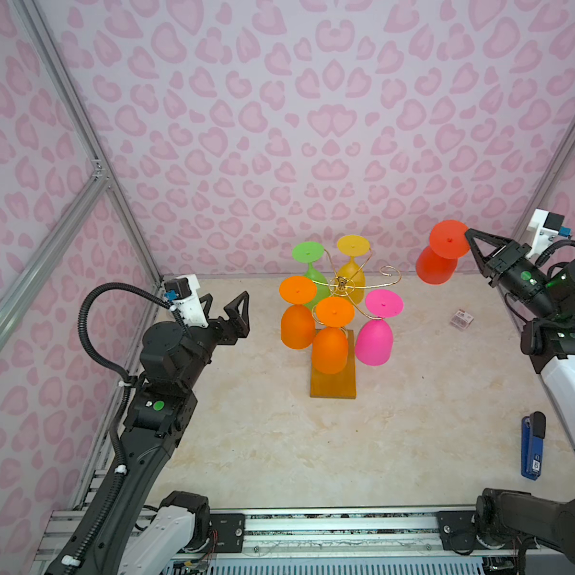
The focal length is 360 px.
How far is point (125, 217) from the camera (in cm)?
104.9
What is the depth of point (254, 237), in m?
1.145
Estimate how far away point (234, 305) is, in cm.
61.8
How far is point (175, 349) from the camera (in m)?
0.505
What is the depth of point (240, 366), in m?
1.012
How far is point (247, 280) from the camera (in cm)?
122.8
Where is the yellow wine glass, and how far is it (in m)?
(349, 278), 0.787 m
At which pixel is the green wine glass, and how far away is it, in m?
(310, 252), 0.823 m
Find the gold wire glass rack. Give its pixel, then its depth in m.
(322, 385), 0.947 m
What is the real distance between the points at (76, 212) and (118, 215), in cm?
22.8
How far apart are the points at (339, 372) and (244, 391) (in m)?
0.309
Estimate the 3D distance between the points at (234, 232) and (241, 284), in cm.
18.1
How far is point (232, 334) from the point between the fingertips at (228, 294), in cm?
9.9
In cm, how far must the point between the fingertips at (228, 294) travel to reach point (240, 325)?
10.0
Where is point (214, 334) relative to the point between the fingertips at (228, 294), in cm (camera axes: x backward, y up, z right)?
8.3, -7.1, -0.5
